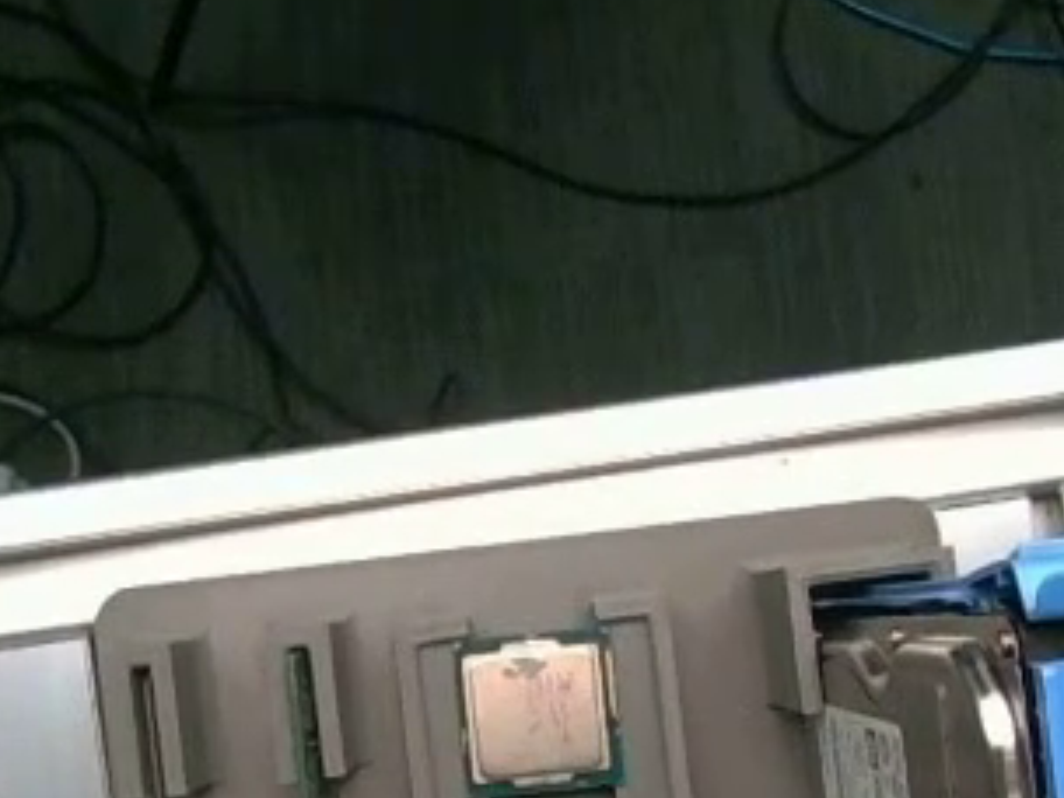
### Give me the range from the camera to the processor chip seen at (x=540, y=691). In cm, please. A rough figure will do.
32 cm

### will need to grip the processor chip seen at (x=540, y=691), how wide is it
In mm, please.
35 mm

